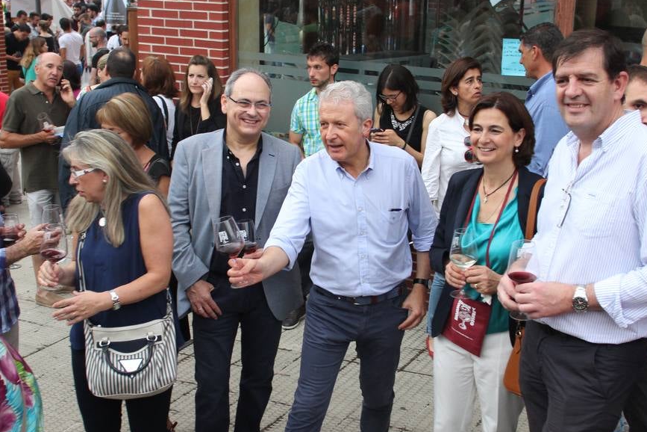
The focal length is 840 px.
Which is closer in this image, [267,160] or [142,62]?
[267,160]

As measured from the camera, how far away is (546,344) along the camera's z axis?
3.00 metres

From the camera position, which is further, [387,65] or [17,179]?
[17,179]

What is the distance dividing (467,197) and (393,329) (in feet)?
2.35

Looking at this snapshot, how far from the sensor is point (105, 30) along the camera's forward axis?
19348mm

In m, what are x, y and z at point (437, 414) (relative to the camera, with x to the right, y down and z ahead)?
(0.52, 0.90, 3.81)

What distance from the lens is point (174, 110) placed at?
6.60 metres

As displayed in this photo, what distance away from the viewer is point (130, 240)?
358 cm

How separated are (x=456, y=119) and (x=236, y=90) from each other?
226 cm

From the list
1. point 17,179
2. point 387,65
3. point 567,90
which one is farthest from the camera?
point 17,179

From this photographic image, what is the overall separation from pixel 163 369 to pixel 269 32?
5030 mm

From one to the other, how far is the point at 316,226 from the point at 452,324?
75cm

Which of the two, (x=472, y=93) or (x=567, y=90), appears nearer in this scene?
(x=567, y=90)

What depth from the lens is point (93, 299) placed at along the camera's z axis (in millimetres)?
3454

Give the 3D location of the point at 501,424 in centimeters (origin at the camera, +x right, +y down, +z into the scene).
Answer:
(78, 91, 367)

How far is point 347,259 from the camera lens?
3799 mm

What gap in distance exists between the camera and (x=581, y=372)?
9.49 ft

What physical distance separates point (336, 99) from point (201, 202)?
2.93 ft

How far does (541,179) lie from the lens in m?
3.58

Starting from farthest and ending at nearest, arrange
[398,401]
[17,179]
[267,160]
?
1. [17,179]
2. [398,401]
3. [267,160]

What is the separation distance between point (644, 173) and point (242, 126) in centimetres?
194

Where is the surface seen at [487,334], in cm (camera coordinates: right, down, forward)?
(70, 51, 360)

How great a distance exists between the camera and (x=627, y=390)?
9.69 ft
